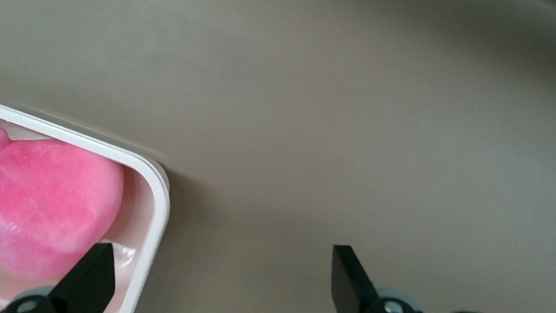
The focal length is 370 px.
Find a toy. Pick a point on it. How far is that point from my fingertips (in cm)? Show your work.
Where the fingertips would meet: at (227, 254), depth ≈ 16.4 cm
Toy: at (43, 210), depth ≈ 40.6 cm
Forward = object depth − fingertip depth = 40.6 − 16.4 = 24.2 cm
Right of the fingertips ≈ -21.9 cm
Down from the fingertips ≈ 4.1 cm
Straight-line distance = √(forward² + right² + down²) = √(24.2² + (-21.9)² + 4.1²) = 32.9 cm
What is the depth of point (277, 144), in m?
0.544
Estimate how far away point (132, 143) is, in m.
0.538
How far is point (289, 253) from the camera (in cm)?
54.3
